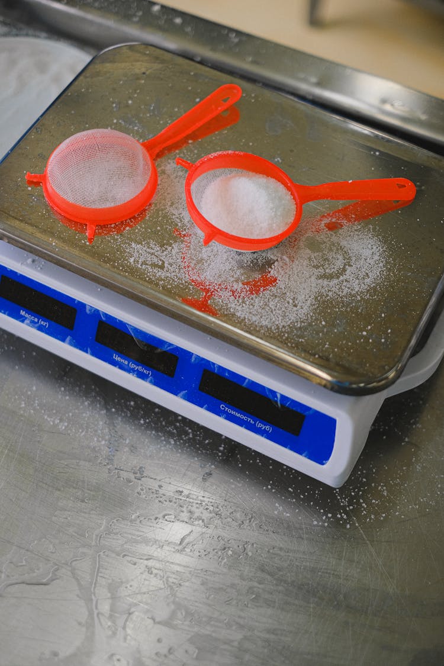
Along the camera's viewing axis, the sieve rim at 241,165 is seven hundred five millimetres out.
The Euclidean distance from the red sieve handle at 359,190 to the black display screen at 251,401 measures one hundred sixty-two millimetres.
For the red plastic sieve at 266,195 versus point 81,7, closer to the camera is the red plastic sieve at 266,195.
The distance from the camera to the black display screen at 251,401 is six hundred seventy-three millimetres.
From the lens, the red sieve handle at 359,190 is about six hundred ninety-six millimetres away.
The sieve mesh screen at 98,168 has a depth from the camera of six hundred eighty-six millimetres.
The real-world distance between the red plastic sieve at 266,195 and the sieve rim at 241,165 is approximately thirty-six millimetres.
